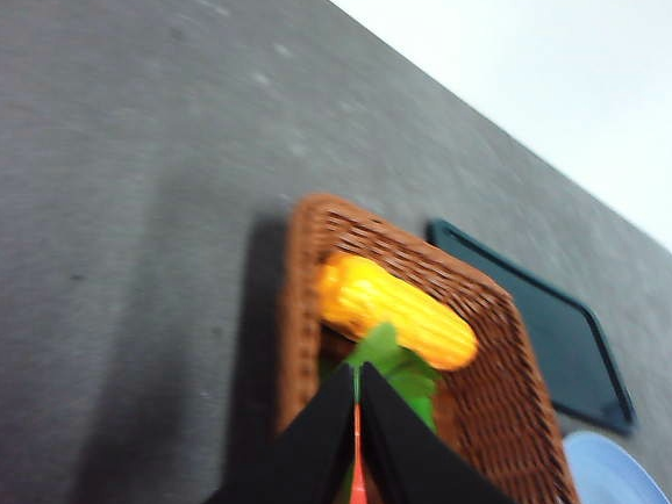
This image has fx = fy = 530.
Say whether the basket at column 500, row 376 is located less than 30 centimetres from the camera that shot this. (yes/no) no
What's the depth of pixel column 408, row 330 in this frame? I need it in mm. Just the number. 314
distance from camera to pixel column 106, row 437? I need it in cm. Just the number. 23.2
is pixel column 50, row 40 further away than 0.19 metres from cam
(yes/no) yes
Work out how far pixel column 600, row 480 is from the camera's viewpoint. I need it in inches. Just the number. 17.4
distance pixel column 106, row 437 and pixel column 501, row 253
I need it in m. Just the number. 0.458
